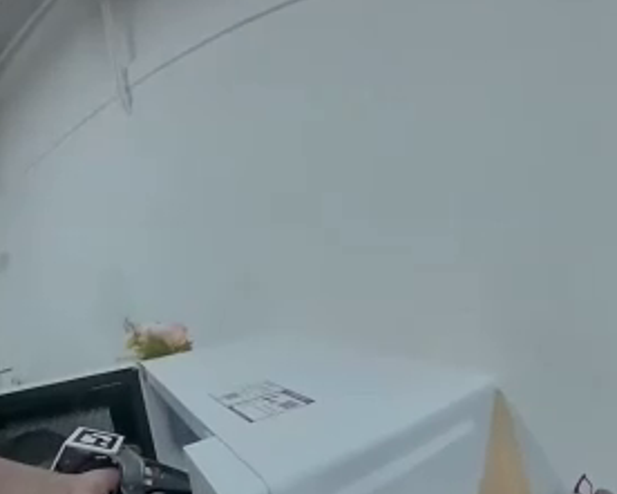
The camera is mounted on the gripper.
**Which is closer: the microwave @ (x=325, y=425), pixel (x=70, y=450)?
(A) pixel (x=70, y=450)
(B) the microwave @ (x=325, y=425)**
B

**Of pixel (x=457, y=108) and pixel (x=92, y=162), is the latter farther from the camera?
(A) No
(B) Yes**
B

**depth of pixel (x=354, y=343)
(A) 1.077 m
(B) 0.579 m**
A

